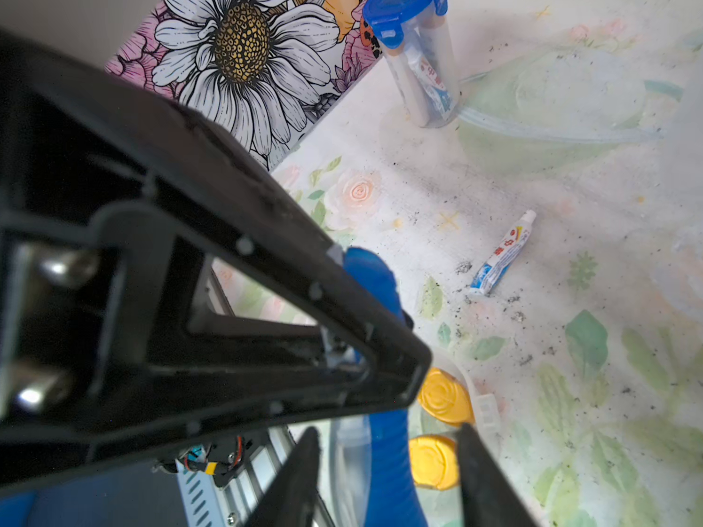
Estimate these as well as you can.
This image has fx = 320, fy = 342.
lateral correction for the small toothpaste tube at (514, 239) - right
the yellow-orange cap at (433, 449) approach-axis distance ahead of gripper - 0.043 m
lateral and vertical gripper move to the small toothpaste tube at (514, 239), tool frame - 0.123 m right, 0.035 m down
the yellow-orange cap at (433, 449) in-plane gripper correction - 0.024 m right, 0.069 m down
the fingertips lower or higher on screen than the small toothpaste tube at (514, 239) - lower
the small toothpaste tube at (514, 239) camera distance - 0.306 m
